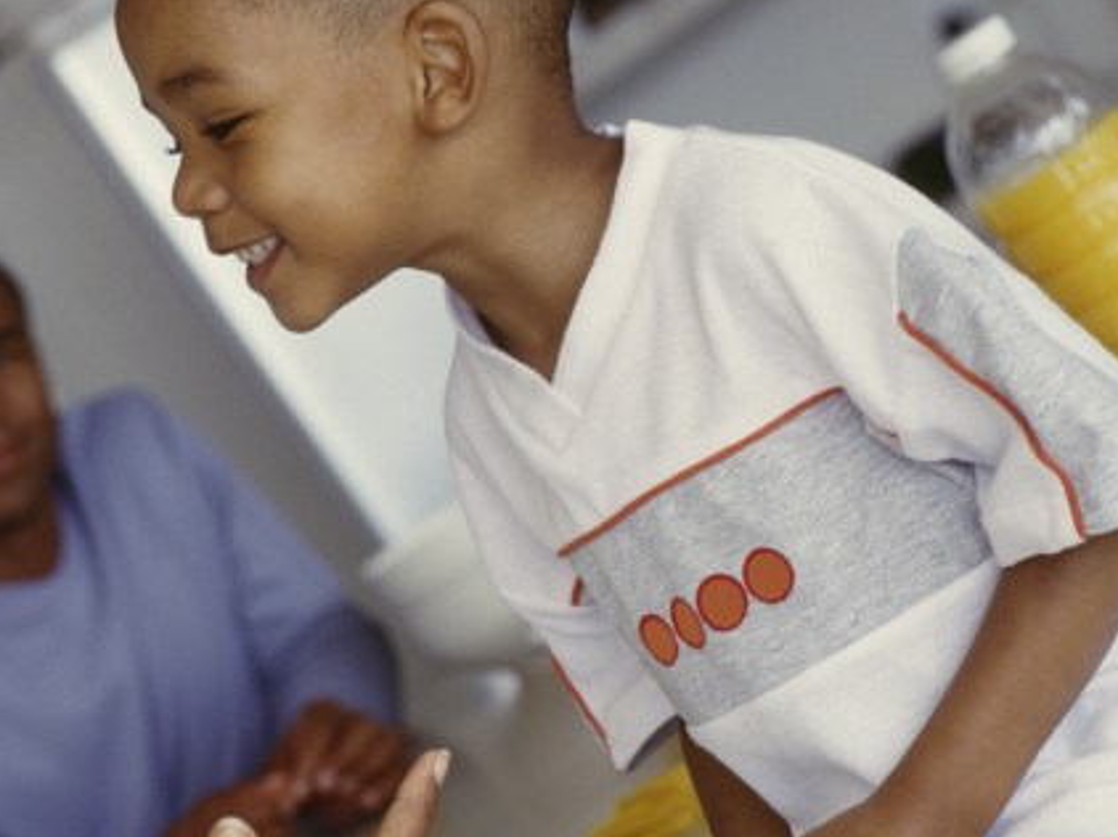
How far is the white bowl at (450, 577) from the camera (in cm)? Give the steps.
Endpoints: (428, 519), (514, 668)
Real size ≈ 16.4 cm
Size in pixels = √((514 - 428)² + (668 - 519)²) = 172 px
Focal length ≈ 2580 px
Depth = focal length · real size / size in pixels = 2580 · 16.4 / 172 = 246.0 cm
